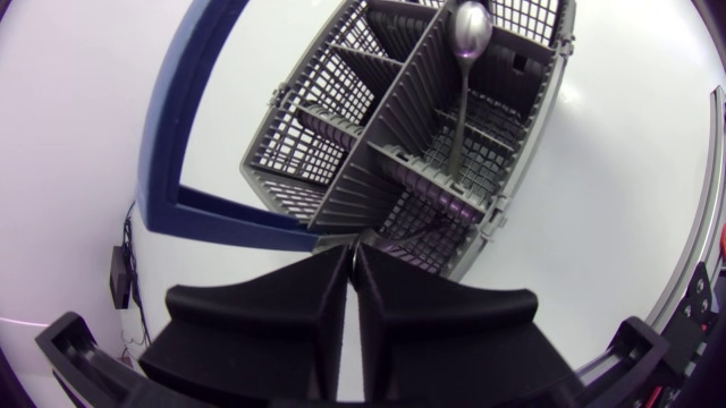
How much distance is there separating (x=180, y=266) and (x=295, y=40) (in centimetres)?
45.2

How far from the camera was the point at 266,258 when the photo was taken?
11.68 inches

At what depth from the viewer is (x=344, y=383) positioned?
225 mm

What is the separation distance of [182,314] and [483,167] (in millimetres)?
221

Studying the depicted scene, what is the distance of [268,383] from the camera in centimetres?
2.9

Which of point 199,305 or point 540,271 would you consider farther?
point 540,271

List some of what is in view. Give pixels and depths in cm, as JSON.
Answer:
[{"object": "basket", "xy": [339, 210], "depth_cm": 15.4}, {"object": "spoon", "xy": [470, 32], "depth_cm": 12.6}]

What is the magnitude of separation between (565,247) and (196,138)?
56.9cm

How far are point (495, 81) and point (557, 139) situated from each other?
8.3cm

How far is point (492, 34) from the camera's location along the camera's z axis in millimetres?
132

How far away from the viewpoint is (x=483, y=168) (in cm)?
19.9

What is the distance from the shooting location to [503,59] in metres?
0.142

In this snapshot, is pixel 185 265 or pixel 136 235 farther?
pixel 136 235

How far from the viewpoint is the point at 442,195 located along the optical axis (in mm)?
126

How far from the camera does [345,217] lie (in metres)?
0.162

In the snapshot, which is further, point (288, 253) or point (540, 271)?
point (288, 253)

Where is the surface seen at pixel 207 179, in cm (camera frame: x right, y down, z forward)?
(-24.4, -0.9, 38.3)

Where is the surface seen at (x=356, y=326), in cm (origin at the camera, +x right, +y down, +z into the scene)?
(0.5, 14.3, 23.2)
